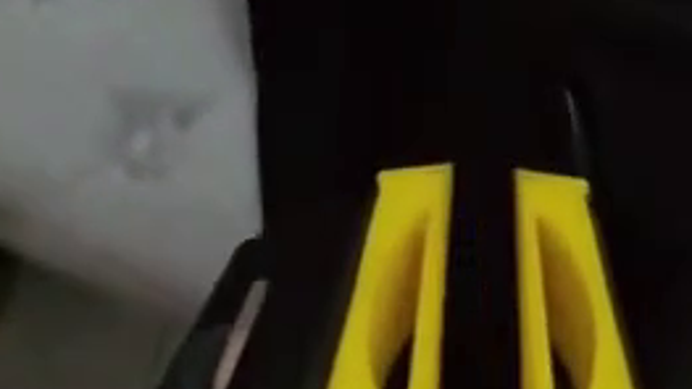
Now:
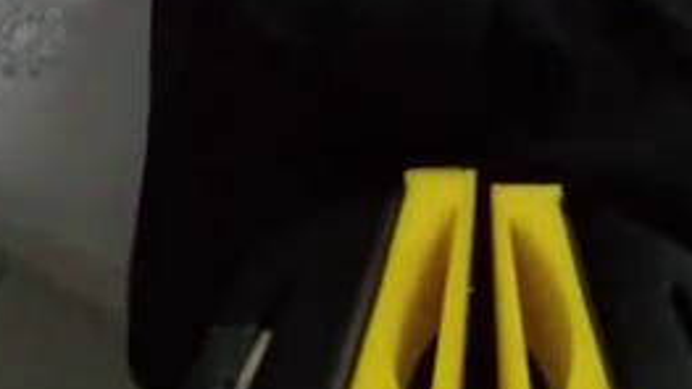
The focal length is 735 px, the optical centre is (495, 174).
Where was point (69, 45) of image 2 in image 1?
[188, 143]
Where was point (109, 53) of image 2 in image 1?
[222, 147]
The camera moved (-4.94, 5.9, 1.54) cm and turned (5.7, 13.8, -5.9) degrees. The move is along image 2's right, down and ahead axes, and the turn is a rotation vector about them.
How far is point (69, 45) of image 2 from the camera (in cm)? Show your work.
Match in image 1: (188, 143)
Lens distortion: too large to triangulate
Depth ≈ 31.9 cm
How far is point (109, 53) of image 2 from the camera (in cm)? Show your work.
Match in image 1: (222, 147)
Lens distortion: too large to triangulate
Depth ≈ 32.2 cm
